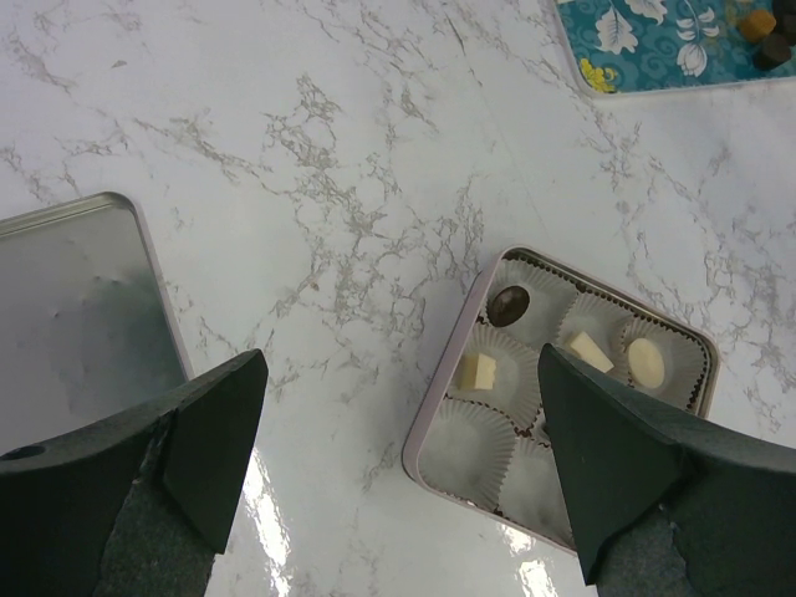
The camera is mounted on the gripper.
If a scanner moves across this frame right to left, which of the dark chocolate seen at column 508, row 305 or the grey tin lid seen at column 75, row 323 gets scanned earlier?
the dark chocolate
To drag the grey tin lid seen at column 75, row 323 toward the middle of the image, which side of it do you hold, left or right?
right
